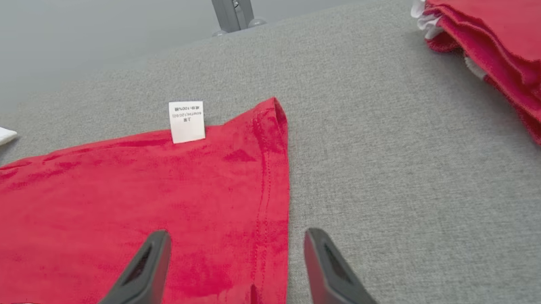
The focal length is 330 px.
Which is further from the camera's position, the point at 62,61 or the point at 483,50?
the point at 62,61

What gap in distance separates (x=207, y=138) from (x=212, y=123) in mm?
24

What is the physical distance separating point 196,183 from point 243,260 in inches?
2.73

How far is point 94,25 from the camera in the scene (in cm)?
66.2

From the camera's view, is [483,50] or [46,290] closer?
[46,290]

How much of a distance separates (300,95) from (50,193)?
210 mm

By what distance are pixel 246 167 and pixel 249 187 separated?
0.017 meters

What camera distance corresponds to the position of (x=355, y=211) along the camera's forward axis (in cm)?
18.8

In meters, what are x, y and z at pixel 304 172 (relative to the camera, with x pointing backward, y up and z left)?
(-0.213, -0.013, -0.021)

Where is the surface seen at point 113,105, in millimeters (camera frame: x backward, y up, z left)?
(-321, 46, 154)

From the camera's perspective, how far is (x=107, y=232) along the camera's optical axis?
0.673ft

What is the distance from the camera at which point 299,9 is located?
0.677 metres

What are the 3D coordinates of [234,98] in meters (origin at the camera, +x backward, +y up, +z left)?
(-0.284, 0.043, 0.031)

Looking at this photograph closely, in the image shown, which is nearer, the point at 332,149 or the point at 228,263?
the point at 228,263

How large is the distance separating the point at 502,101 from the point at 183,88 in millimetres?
241

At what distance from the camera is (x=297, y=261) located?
6.82 inches

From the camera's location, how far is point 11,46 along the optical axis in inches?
26.69

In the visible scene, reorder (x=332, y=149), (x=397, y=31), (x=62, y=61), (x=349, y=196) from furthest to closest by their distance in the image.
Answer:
(x=62, y=61) → (x=397, y=31) → (x=332, y=149) → (x=349, y=196)

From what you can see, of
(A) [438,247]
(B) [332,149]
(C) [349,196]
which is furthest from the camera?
(B) [332,149]

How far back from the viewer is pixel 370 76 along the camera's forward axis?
27.1cm

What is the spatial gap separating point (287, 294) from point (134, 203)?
0.123 m

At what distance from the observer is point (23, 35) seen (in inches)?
26.08

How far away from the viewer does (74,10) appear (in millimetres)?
641
